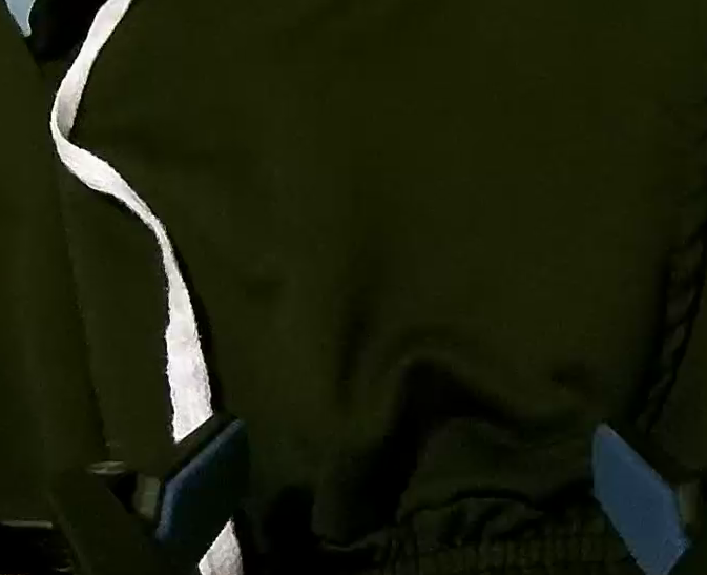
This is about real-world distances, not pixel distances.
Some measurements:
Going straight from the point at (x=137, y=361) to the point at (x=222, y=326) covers 2.6cm.
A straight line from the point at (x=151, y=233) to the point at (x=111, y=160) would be 4.0cm long.
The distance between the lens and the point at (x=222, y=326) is 19.9cm.
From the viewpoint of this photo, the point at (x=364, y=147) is 20.7cm away.
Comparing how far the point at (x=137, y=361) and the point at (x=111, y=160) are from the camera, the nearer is the point at (x=137, y=361).
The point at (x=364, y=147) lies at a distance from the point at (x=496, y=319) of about 6.4cm.
